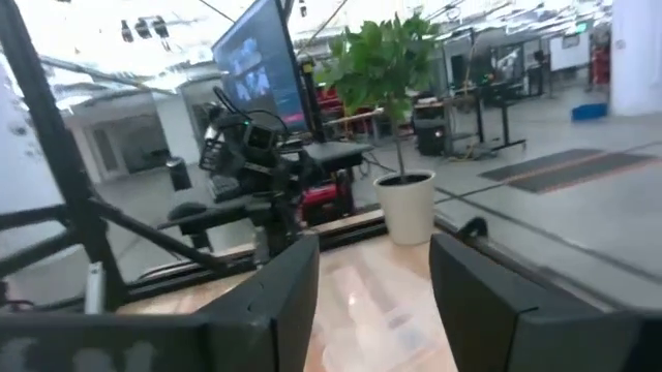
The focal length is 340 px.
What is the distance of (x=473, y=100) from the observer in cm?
533.9

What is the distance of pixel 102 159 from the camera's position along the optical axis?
4344mm

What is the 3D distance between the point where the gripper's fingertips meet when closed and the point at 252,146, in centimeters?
54.9

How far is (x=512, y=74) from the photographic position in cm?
539.1

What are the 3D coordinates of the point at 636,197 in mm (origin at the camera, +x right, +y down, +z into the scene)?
(2709, 87, 2952)

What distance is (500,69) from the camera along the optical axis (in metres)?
5.350

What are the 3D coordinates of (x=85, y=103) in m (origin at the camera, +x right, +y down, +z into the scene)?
(-3.119, -1.065, 4.191)

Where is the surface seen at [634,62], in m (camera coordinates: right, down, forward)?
(4.283, -1.781, 4.706)

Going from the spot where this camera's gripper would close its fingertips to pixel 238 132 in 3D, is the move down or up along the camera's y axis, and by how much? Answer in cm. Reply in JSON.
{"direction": "up", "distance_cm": 12.0}

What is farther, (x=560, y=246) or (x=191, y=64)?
(x=191, y=64)

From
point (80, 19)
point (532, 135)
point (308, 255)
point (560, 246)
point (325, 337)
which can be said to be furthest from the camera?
point (532, 135)

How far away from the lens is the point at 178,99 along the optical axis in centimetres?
442.1

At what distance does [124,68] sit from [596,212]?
5.376m

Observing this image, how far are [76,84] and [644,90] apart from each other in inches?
302.29

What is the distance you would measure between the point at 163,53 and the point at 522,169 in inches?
190.22

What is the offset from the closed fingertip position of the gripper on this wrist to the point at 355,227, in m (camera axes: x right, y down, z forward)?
(0.048, 0.083, 0.746)

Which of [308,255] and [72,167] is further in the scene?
[72,167]

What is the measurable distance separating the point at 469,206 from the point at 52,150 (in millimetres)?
3456

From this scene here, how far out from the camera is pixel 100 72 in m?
4.167

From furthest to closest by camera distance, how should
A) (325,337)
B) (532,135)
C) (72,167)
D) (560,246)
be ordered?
(532,135) > (560,246) > (72,167) > (325,337)

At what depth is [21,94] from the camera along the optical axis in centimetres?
58.7

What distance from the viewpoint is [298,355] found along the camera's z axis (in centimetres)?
8.5

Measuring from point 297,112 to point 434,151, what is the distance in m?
4.678

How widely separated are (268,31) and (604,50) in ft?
20.481

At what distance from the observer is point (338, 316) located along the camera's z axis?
0.537m

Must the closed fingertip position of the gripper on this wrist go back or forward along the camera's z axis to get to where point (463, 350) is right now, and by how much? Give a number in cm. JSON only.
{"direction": "back", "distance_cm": 3.0}

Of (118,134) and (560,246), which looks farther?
(118,134)
